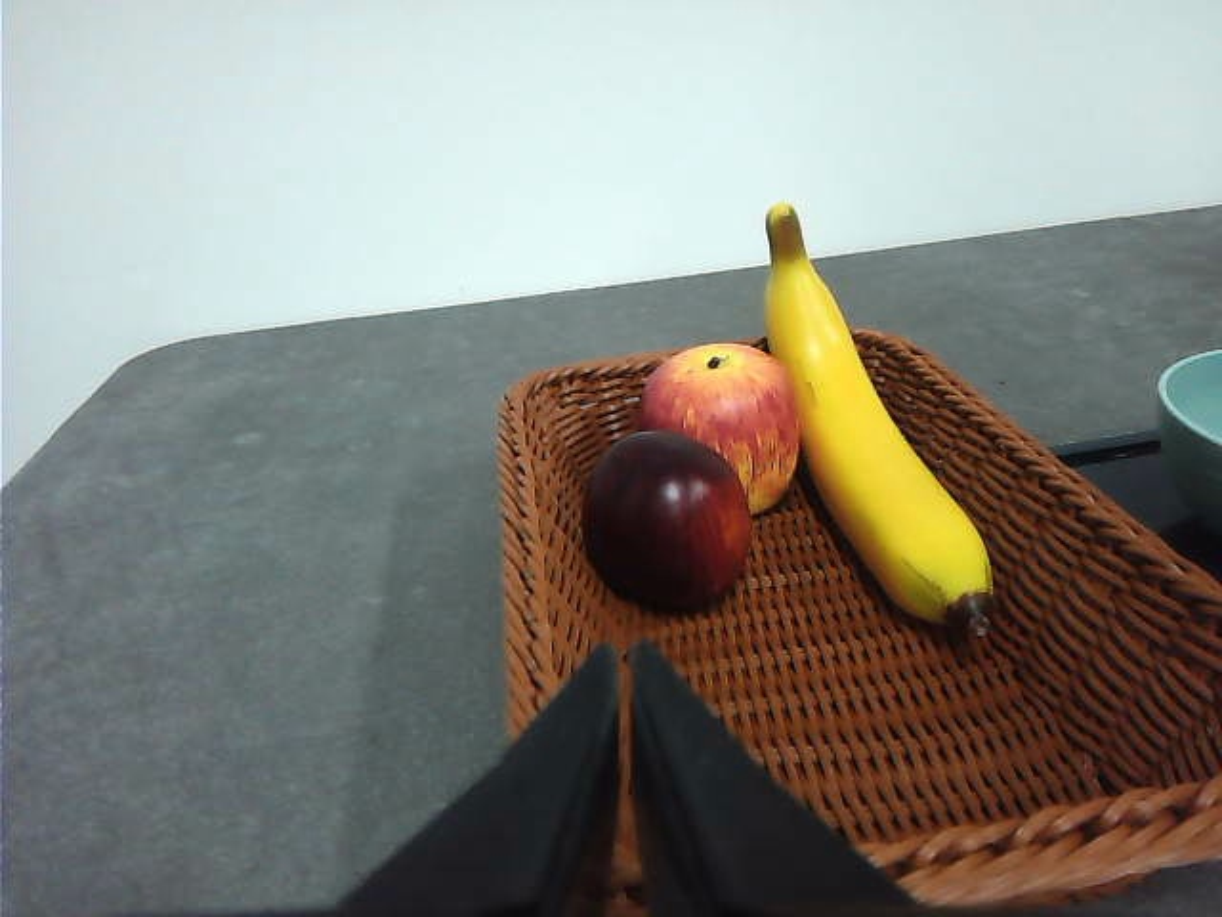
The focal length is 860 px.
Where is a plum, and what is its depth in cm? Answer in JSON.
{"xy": [667, 522], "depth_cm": 30.3}
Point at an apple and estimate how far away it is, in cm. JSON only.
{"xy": [722, 419], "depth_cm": 34.8}
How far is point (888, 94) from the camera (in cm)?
68.2
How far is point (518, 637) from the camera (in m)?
0.246
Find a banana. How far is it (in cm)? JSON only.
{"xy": [867, 446], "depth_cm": 34.2}
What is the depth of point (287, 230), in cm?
65.9
